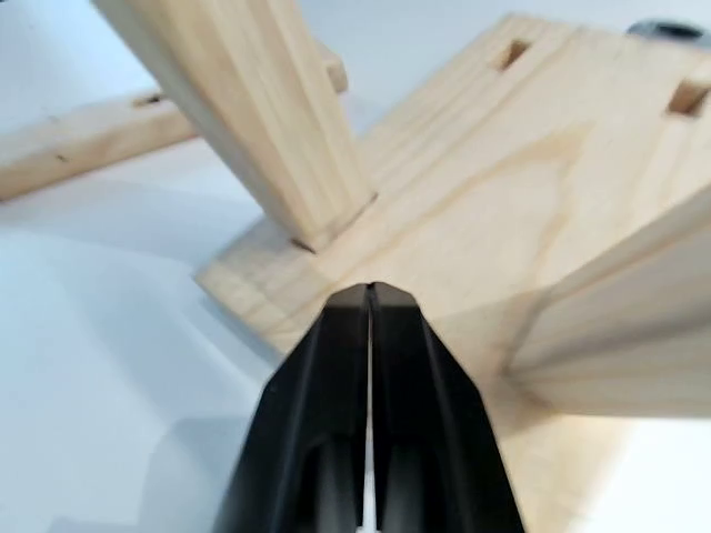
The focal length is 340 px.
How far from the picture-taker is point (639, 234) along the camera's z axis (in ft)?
0.244

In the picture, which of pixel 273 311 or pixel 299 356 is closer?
pixel 299 356

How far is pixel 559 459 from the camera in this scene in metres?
0.088

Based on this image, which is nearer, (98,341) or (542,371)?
(542,371)

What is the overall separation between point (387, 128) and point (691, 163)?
0.120 meters

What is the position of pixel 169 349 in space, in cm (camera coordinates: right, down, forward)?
(-7.5, 2.6, 13.3)

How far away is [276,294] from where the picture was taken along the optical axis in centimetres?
12.5

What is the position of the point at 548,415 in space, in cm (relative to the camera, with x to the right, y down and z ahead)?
(5.0, 3.6, 9.1)

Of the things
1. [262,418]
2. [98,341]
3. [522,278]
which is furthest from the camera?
[98,341]

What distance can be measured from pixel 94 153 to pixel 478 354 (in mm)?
241

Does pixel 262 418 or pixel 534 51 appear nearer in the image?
pixel 262 418

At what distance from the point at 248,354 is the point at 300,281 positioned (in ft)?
0.116

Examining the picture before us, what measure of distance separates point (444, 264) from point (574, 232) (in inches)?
1.80

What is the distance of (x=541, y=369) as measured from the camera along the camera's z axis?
3.36 inches

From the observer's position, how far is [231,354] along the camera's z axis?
0.130 m

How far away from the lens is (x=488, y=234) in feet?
0.395

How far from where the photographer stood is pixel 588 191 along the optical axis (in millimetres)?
124

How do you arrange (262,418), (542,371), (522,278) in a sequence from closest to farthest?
(262,418)
(542,371)
(522,278)

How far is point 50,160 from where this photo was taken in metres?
0.195

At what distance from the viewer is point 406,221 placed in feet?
0.421

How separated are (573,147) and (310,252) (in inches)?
4.47

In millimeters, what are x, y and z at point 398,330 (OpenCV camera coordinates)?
(8, 10, 72)
